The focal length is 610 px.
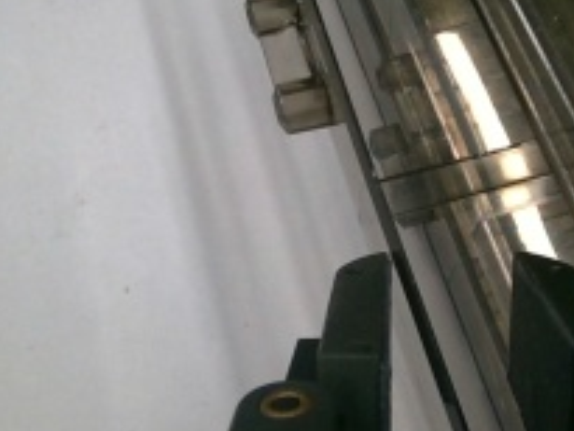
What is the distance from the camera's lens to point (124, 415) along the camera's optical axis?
0.192 m

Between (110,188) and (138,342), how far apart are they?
0.056m

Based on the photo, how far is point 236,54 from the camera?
0.243 meters

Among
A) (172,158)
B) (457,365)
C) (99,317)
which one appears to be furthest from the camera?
(172,158)

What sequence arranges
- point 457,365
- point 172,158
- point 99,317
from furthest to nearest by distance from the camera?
1. point 172,158
2. point 99,317
3. point 457,365

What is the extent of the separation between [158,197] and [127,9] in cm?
8.3

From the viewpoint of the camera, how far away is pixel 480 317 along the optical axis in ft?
0.612

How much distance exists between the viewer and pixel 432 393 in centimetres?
18.2

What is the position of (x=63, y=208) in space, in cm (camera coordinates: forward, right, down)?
(22.4, -7.4, -0.2)

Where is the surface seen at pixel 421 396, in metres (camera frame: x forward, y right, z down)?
(0.182, 0.042, 0.056)

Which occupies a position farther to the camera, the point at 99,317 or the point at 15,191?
the point at 15,191

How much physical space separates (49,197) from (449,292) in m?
0.140

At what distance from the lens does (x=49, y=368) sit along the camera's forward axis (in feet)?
0.662

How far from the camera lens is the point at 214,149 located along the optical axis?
227 mm

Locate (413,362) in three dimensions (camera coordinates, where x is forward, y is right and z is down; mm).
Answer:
(186, 40, 47)

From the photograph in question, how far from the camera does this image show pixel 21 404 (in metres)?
0.198

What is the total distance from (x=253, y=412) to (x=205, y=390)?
13.0 centimetres

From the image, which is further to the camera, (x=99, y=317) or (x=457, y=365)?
(x=99, y=317)

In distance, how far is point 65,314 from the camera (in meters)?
0.208

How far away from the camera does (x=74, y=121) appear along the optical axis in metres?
0.238

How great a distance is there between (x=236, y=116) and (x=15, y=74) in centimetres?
8.4

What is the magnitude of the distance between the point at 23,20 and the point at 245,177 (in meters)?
0.110
